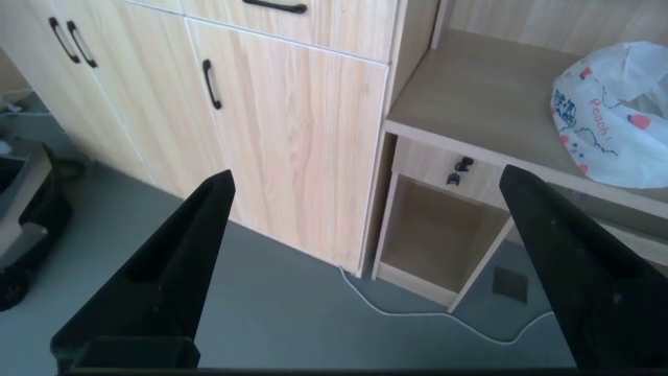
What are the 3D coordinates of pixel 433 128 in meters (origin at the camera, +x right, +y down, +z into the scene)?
(0.174, -0.120, 0.596)

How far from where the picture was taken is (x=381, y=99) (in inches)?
22.97

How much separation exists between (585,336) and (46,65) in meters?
1.253

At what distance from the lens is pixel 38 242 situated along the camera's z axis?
1021 millimetres

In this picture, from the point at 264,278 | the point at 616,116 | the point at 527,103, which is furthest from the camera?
the point at 264,278

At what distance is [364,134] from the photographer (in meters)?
0.648

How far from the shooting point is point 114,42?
75.4 centimetres

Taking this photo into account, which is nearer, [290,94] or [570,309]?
[570,309]

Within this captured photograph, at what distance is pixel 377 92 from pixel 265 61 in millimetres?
215

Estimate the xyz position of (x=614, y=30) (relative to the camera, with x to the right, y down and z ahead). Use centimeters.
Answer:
(58.1, -34.8, 70.6)

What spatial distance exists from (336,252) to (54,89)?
0.948 m

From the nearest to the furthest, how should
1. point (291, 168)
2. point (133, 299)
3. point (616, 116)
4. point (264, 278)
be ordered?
point (133, 299), point (616, 116), point (291, 168), point (264, 278)

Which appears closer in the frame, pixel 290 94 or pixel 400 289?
pixel 290 94

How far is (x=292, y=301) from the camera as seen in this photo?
3.315 feet

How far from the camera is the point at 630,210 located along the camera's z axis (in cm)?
56.8

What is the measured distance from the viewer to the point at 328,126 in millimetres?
671

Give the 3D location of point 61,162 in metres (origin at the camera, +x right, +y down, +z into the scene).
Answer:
(-1.012, -0.134, 1.269)

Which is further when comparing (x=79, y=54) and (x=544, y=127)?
(x=79, y=54)

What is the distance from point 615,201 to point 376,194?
421 mm

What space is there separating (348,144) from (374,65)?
17.6 cm

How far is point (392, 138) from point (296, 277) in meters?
0.561

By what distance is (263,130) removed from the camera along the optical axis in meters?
0.750

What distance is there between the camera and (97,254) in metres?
1.065
